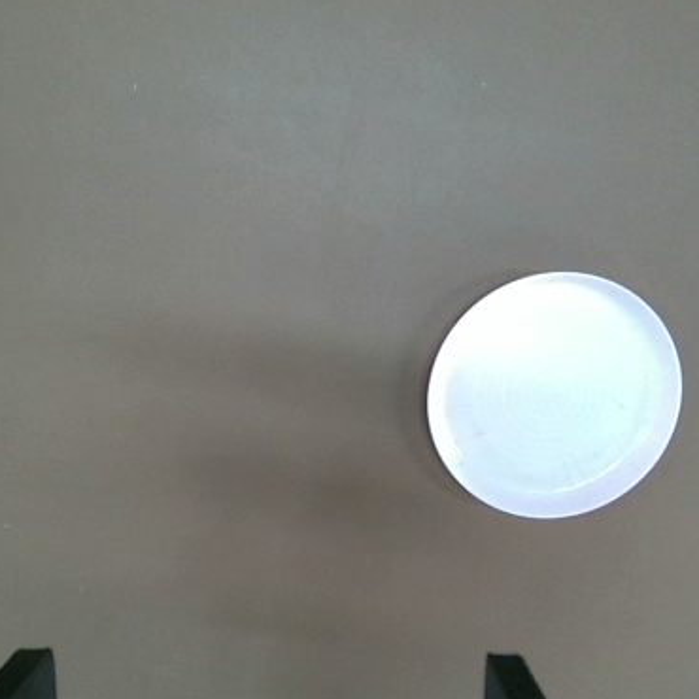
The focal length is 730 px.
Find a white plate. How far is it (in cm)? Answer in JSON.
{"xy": [554, 397], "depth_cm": 54.7}
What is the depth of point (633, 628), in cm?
59.4
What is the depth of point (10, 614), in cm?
60.0
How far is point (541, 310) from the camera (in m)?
0.53
